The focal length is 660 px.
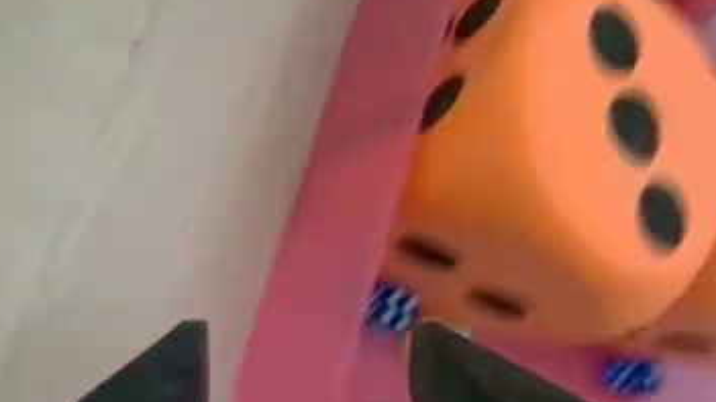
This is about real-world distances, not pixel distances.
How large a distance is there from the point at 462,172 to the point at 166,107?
3.41 inches

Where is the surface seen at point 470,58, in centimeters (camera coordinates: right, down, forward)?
(2.7, -3.6, 17.6)

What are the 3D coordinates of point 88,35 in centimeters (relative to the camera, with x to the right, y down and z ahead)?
(-7.6, -4.7, 18.1)

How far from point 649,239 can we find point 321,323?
0.082m

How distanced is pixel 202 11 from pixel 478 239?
10.8 cm

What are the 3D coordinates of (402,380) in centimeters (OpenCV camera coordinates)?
(1.4, 5.7, 21.3)

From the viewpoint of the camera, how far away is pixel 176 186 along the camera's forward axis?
0.614 ft

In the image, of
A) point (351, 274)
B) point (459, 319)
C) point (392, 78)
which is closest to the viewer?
point (351, 274)

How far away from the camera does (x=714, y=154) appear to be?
0.191 m

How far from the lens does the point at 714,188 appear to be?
0.621 ft

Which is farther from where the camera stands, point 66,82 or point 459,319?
point 459,319

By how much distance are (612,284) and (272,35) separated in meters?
0.124

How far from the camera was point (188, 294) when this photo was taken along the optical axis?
0.183m

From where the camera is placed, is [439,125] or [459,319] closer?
[439,125]

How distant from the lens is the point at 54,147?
6.69 inches

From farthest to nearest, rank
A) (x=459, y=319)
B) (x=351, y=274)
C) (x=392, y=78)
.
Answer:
(x=459, y=319), (x=392, y=78), (x=351, y=274)

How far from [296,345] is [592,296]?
0.244 feet

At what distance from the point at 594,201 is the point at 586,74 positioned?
0.030 metres

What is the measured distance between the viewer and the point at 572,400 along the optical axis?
0.261 ft

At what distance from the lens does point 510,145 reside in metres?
0.158

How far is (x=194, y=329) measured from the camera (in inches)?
3.87

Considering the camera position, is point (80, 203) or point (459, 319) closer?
point (80, 203)

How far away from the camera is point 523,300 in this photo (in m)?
0.187
